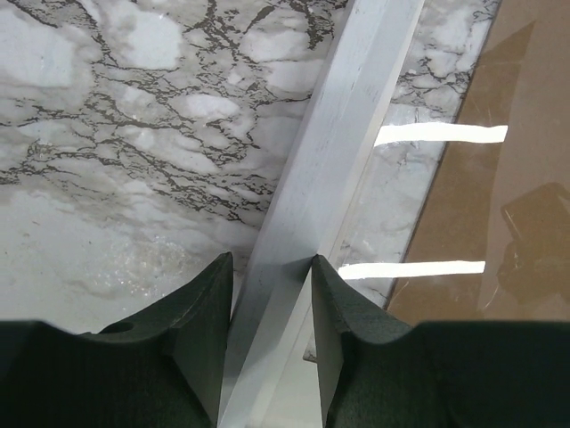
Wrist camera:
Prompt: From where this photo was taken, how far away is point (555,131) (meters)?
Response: 0.160 m

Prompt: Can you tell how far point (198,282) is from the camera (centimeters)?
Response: 11.0 cm

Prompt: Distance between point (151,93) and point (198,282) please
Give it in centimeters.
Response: 8.0 cm

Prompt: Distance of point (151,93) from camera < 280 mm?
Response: Yes

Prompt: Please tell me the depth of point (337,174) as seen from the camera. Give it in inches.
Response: 5.6 in

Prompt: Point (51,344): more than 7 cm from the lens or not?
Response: No

